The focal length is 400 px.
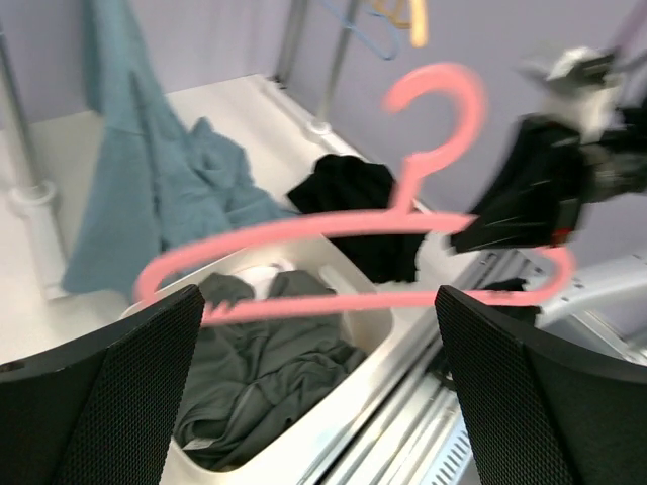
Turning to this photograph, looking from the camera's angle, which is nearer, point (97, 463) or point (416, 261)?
point (97, 463)

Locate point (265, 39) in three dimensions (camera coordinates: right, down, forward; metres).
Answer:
(-0.144, -0.499, 0.947)

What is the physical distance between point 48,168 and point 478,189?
31.92 inches

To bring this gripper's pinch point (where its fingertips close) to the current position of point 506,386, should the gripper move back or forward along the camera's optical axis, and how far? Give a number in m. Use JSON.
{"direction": "back", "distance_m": 0.054}

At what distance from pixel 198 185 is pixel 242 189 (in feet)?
0.336

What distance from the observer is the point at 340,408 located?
1.720 ft

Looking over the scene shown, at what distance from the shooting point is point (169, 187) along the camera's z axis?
555 mm

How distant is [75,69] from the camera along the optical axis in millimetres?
666

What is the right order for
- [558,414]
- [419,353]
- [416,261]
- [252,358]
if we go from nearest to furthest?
[558,414]
[252,358]
[419,353]
[416,261]

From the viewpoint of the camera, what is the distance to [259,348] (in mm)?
455

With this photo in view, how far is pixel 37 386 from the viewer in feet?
0.213

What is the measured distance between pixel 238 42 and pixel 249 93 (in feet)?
0.362

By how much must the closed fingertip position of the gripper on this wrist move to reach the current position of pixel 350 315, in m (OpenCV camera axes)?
(0.038, 0.080, 0.414)

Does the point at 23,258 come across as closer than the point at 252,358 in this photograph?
No

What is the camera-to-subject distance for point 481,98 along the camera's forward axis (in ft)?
2.512

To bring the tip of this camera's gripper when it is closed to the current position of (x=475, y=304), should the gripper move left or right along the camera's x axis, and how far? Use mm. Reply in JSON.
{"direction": "right", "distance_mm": 48}

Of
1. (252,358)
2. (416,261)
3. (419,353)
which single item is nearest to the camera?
(252,358)

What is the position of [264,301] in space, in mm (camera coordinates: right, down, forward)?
(-68, 63, 446)

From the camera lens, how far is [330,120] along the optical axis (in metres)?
1.038

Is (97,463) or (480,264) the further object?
(480,264)

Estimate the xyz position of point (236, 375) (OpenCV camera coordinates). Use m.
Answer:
(-0.096, 0.140, 0.426)

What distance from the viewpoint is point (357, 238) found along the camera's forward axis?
64.1 cm

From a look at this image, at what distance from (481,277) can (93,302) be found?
679 millimetres

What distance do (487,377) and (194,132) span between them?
0.705 meters

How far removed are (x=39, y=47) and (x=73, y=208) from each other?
10.19 inches

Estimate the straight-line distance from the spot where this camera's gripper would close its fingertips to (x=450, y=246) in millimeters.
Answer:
231

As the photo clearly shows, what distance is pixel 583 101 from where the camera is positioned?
28.3 cm
